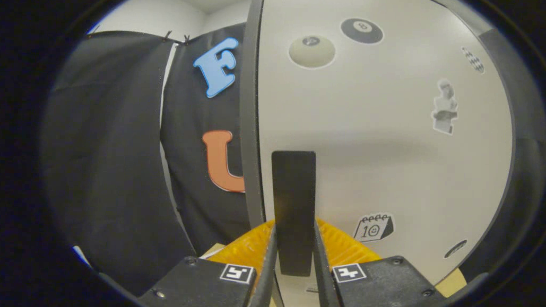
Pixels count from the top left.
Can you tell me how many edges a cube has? A cube has twelve edges.
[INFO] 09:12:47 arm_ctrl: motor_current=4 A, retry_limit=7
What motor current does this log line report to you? The log line reports a motor current of 4 A.
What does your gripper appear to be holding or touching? A black, handle-like bar
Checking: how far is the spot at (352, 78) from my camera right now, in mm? 134 millimeters
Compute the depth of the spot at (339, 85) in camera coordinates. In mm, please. 138 millimeters
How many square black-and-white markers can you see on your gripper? There are two square markers on the gripper.
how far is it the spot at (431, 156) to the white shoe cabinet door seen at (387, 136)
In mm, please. 61 millimeters
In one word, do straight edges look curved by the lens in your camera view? Yes
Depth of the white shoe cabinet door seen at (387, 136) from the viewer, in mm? 130 millimeters
